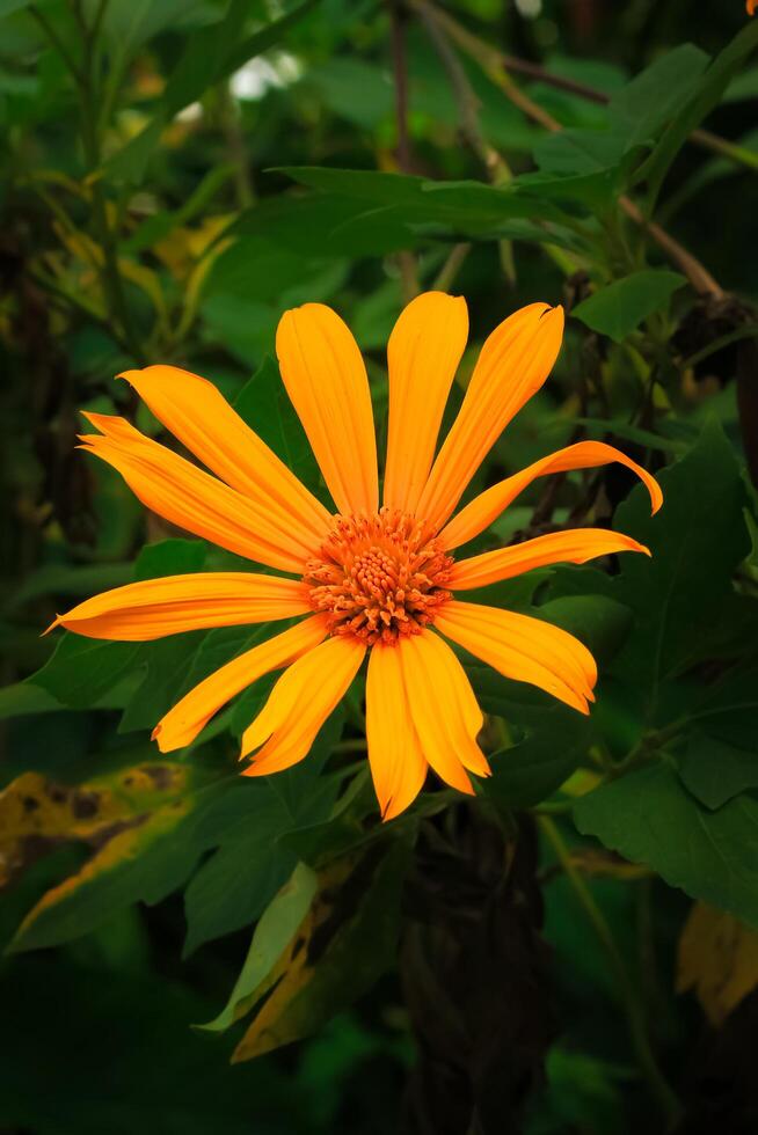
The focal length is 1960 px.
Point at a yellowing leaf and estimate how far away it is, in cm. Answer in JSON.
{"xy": [332, 950], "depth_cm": 41.6}
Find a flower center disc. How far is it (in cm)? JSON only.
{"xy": [379, 576], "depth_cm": 40.0}
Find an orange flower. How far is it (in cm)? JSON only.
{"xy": [359, 542], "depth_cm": 41.3}
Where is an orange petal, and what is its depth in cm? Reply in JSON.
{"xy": [184, 606], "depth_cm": 37.1}
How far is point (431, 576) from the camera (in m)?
0.397
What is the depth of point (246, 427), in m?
0.393
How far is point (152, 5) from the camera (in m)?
0.543
